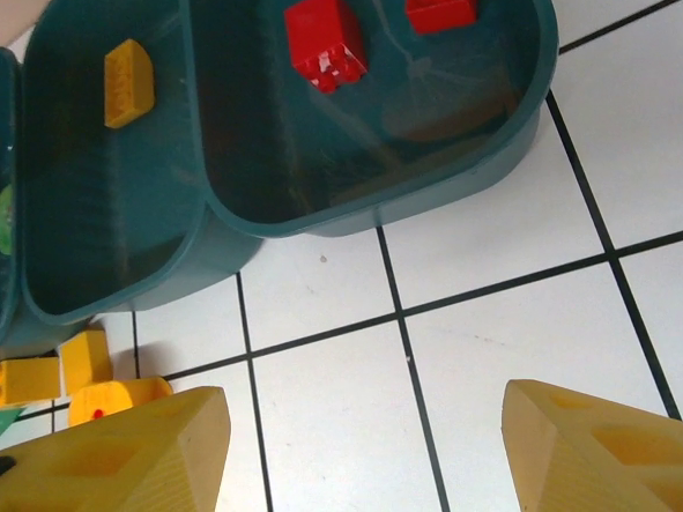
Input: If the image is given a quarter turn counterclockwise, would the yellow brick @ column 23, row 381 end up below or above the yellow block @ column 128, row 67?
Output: below
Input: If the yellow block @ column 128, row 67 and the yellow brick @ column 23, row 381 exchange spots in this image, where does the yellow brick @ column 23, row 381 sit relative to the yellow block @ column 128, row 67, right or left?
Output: right
